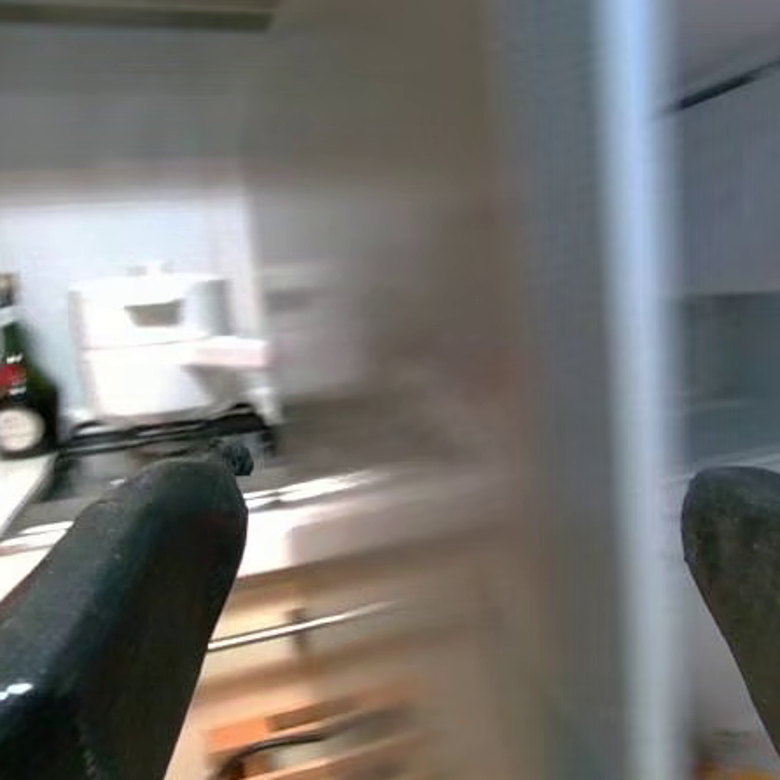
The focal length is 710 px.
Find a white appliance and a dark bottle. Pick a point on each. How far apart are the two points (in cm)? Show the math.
White appliance: pixel (161, 357), depth ≈ 82.9 cm
Dark bottle: pixel (16, 392), depth ≈ 90.2 cm
Gap across the image ≈ 21.6 cm
Depth gap = 90.2 - 82.9 = 7.3 cm
Total distance = √(gap across the image² + depth gap²) = √(21.6² + 7.3²) = 22.8 cm
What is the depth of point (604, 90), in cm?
16.2
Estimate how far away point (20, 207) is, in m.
0.965
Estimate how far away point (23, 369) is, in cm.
90.8
